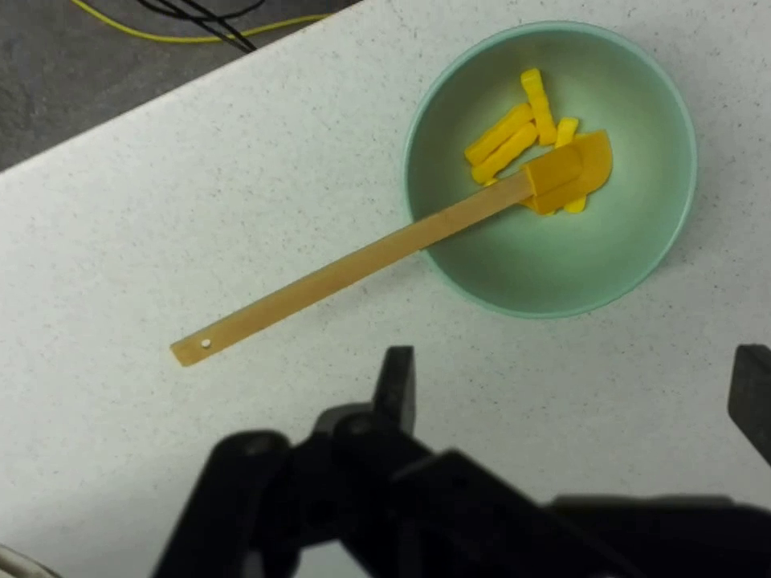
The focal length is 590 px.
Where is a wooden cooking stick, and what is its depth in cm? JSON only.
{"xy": [352, 267], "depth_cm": 33.1}
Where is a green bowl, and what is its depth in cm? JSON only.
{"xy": [538, 266], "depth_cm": 41.1}
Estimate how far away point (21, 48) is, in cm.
124.1
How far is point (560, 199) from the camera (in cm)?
39.5
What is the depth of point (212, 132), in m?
0.404
